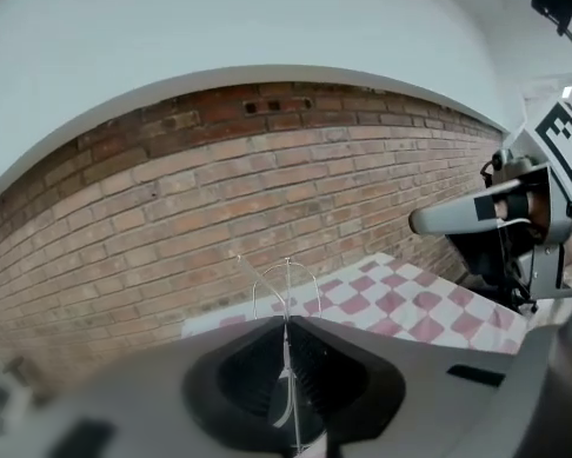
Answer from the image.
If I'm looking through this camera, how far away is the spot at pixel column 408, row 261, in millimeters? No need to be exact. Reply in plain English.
It's about 849 mm away.

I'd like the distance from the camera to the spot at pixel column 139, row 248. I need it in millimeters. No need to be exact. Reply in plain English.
It's about 454 mm away.

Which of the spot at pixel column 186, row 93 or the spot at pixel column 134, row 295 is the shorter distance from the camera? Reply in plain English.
That would be the spot at pixel column 186, row 93.

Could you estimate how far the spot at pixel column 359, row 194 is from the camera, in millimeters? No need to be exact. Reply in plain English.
I'd estimate 662 mm.

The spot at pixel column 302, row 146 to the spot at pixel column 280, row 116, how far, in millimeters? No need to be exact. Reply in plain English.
I get 122 mm.

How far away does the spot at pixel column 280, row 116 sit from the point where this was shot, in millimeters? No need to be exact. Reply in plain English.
Maybe 510 mm.

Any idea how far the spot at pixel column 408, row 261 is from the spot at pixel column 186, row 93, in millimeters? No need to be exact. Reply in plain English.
1202 mm or so.

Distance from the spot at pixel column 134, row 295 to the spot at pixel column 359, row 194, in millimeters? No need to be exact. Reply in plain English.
About 894 mm.

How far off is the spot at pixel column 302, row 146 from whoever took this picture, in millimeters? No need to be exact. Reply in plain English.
Around 555 mm.

